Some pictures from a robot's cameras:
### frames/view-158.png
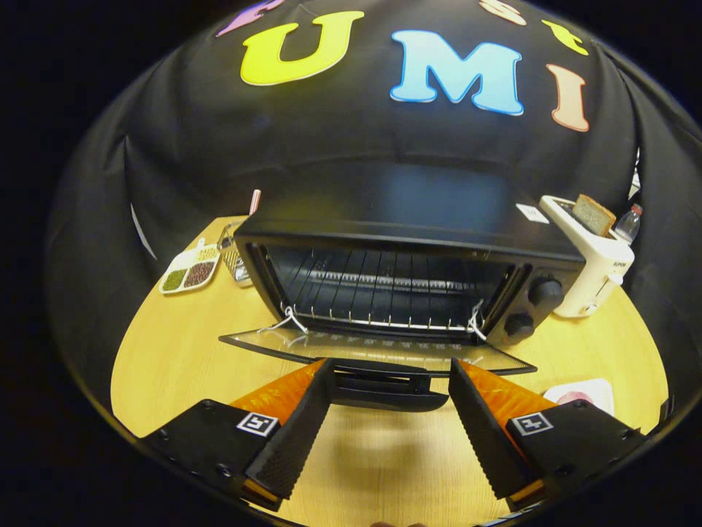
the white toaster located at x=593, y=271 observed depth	8 inches
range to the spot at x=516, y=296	7 inches
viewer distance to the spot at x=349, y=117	18 inches
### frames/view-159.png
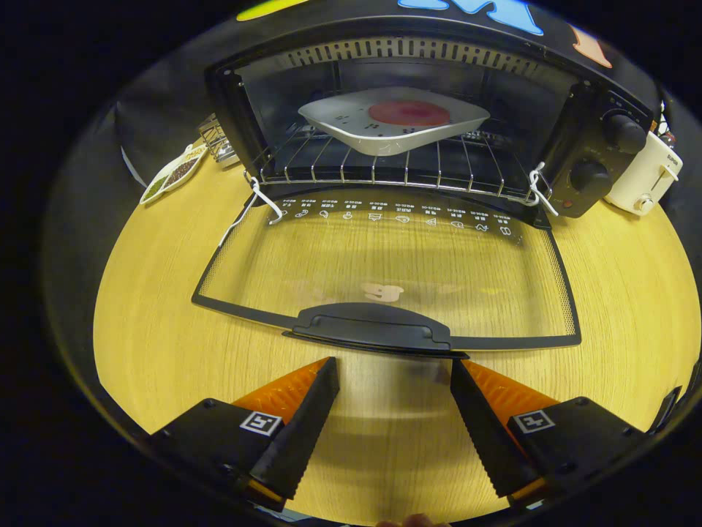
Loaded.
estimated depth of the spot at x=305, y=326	5 inches
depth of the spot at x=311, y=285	7 inches
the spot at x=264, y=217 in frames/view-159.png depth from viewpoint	8 inches
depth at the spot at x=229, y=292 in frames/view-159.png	7 inches
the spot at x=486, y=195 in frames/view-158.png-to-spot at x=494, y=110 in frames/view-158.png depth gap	6 inches
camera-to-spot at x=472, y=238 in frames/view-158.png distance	6 inches
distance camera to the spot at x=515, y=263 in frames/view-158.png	6 inches
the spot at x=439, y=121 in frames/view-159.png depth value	6 inches
